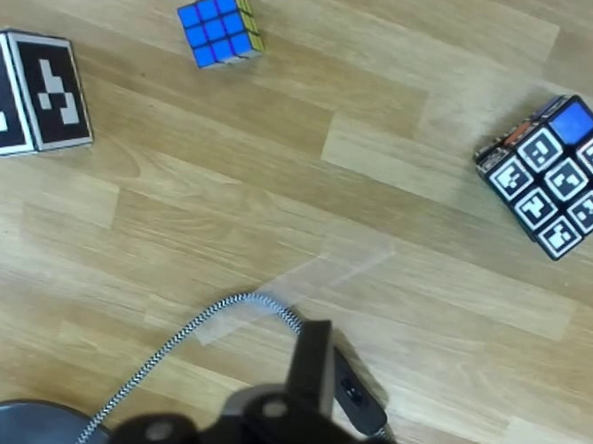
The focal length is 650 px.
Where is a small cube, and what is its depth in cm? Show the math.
Location: (218, 23)
Endpoints: (188, 42), (253, 18)
Span in pixels = sqrt((253 - 188)**2 + (42 - 18)**2) = 69 px
Actual span ~ 3.3 cm
Distance from the camera = focal length * actual span / span in pixels = 650 * 3.3 / 69 = 31.1 cm
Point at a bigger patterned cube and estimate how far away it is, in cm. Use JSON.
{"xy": [557, 169], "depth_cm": 29.8}
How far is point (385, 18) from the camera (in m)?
0.333
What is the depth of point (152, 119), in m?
0.353
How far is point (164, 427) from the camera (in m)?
0.107
